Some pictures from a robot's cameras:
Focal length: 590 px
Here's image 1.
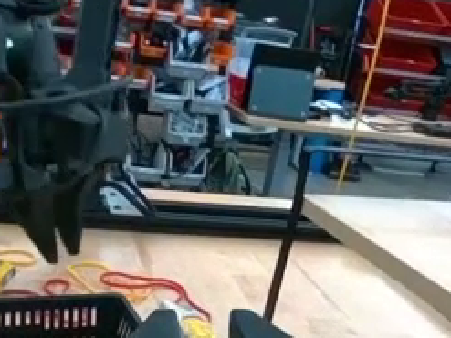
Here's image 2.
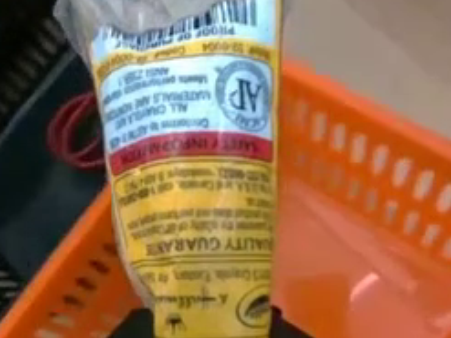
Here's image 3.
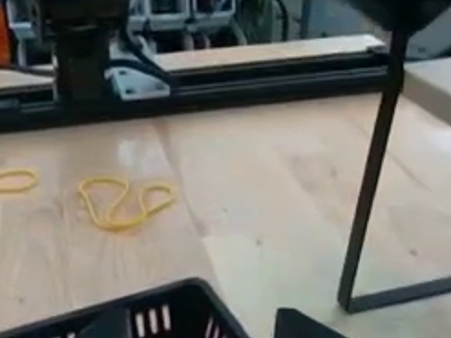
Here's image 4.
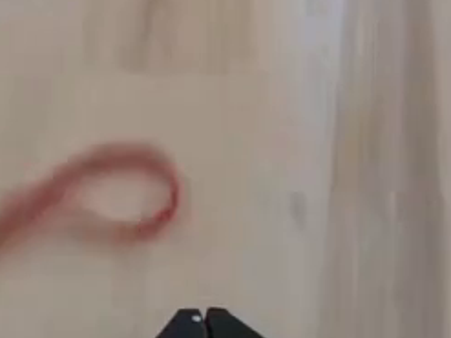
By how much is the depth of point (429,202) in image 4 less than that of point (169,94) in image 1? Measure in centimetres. 211.5 cm
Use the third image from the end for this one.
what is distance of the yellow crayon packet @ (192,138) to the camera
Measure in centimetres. 8.4 cm
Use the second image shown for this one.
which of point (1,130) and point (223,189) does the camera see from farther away point (1,130)
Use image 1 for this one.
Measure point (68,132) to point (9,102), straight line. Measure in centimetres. 5.4 cm
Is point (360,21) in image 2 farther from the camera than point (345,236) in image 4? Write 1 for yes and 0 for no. 1
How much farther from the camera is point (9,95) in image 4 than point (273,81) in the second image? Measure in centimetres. 5.2 cm
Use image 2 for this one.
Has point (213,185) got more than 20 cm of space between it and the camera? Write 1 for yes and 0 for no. 0
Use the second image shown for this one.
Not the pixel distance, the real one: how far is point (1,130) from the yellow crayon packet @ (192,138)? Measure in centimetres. 20.5 cm
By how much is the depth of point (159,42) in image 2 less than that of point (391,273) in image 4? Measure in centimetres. 3.4 cm
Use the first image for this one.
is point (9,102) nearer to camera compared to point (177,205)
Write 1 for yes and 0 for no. 1
